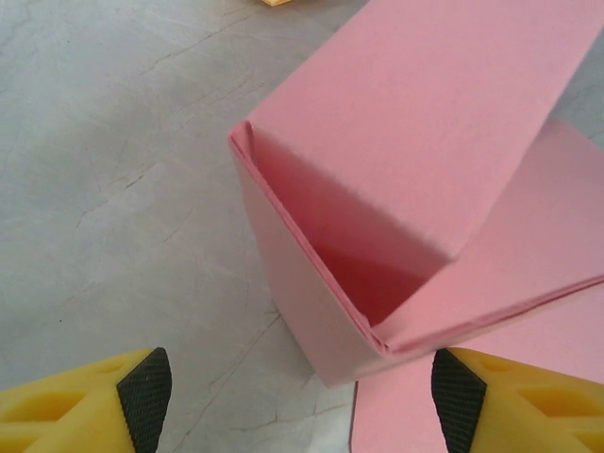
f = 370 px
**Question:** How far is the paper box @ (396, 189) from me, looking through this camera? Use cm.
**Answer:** It's roughly 5.6 centimeters from the lens.

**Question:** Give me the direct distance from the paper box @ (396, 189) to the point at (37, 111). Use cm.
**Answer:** Roughly 16.1 centimeters.

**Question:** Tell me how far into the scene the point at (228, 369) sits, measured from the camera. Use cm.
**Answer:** 13.6 centimeters, roughly.

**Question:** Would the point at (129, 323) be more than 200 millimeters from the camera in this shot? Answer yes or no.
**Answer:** no

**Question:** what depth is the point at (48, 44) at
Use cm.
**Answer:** Roughly 16.2 centimeters from the viewpoint.

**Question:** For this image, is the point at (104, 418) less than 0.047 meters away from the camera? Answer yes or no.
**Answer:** no

